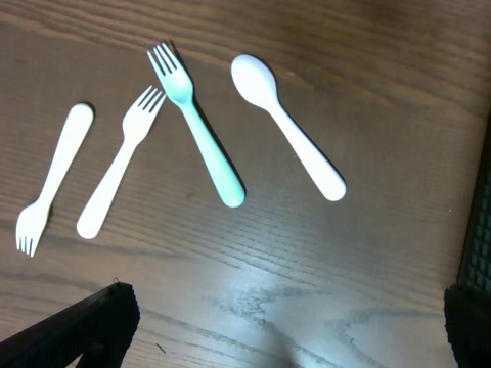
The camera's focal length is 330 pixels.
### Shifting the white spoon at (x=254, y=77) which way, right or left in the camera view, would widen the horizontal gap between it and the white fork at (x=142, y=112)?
right

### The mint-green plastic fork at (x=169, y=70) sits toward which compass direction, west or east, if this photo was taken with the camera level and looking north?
west

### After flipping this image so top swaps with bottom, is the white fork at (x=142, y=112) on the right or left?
left

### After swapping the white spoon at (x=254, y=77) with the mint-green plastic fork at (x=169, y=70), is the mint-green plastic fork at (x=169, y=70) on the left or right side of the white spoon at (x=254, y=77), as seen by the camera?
right

